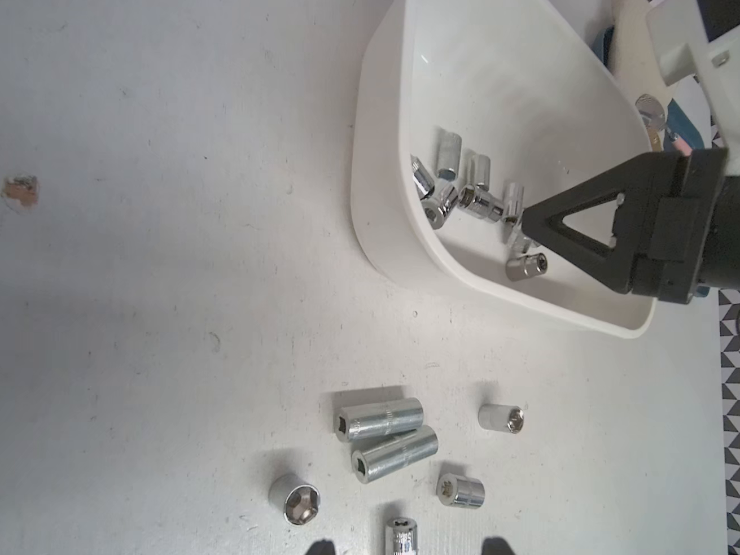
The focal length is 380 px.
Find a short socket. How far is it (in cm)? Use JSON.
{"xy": [499, 418], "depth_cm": 25.1}
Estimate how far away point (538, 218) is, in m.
0.245
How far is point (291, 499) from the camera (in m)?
0.171
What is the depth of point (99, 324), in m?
0.143
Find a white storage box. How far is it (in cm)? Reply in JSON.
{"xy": [477, 63], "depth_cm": 25.0}
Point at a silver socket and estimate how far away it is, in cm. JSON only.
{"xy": [367, 420], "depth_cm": 19.3}
